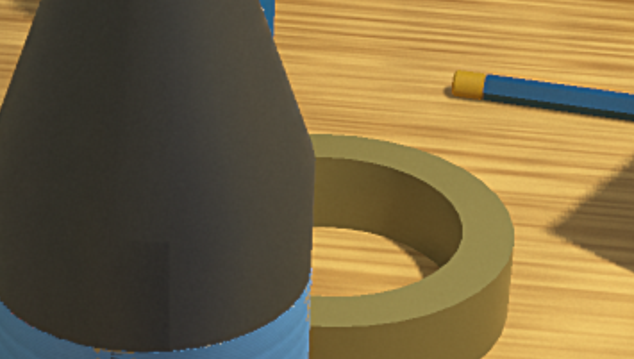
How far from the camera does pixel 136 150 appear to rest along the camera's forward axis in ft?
1.180

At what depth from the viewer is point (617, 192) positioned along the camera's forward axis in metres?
0.663

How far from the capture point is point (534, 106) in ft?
2.326

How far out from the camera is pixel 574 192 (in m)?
0.662

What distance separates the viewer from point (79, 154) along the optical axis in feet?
1.187

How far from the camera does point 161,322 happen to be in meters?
0.371
